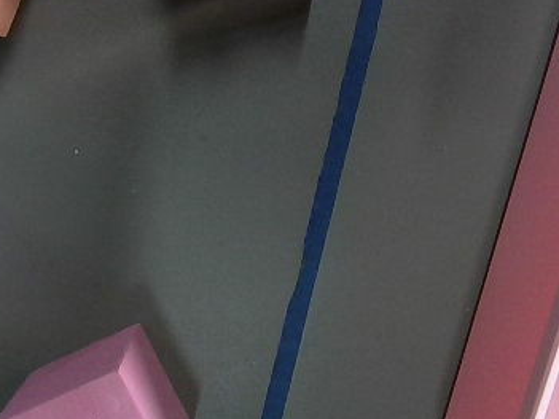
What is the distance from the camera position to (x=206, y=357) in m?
0.359

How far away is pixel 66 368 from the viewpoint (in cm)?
33.6

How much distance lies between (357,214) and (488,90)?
0.084 m

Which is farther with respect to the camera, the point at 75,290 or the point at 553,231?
the point at 75,290

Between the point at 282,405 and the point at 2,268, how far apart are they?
5.95 inches

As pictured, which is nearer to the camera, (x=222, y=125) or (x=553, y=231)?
(x=553, y=231)

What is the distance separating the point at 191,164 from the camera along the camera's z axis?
34.6cm

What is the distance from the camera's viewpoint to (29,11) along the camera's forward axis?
1.090ft

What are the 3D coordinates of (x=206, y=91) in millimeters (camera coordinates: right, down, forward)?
(-34, -55, 341)

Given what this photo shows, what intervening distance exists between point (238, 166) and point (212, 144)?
1.6 centimetres

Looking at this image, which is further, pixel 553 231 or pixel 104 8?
pixel 104 8

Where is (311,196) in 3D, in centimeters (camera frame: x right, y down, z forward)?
(1.5, -0.6, 35.0)

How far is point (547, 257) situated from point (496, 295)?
0.053 m

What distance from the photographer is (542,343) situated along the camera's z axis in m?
0.274

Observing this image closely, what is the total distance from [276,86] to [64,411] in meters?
0.170

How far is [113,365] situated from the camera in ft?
1.012

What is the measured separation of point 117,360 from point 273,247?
9.0 cm

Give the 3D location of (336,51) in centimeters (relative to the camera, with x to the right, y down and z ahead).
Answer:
(2.6, -7.3, 34.1)

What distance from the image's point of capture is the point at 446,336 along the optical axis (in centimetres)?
36.3

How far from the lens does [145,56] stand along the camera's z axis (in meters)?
0.337

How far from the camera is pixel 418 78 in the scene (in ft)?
1.128
